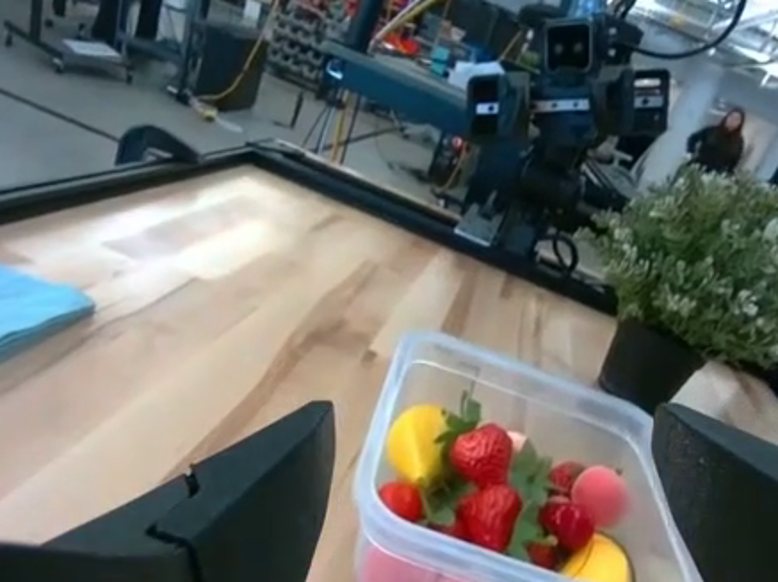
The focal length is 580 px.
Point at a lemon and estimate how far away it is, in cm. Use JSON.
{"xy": [413, 451], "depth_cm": 30.6}
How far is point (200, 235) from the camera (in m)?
0.535
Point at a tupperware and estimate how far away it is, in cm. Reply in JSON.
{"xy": [588, 428], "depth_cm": 36.8}
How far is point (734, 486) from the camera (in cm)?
8.2
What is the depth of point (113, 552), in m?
0.055
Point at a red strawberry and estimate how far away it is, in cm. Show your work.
Position in the image: (478, 456)
Endpoints: (449, 455), (510, 455)
Apparent span = 510 - 449 = 61 px
Real span: about 3.1 cm
Distance from the camera = focal length * real span / apparent span = 580 * 3.1 / 61 = 29.5 cm
